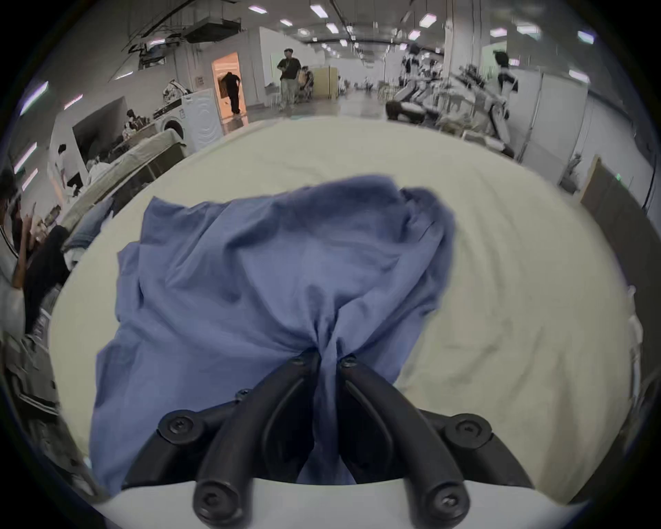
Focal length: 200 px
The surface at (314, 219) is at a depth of 19.2 cm.
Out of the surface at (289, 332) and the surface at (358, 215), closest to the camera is the surface at (289, 332).
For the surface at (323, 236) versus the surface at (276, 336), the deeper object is the surface at (323, 236).
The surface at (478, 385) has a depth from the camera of 11.2 cm.
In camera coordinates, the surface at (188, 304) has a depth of 15.0 cm.
